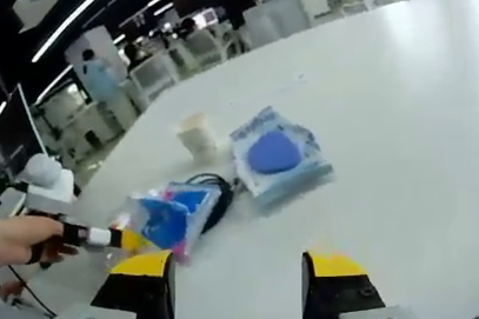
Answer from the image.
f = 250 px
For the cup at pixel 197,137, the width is 6.0 centimeters.
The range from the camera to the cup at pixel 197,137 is 43.8 centimeters.
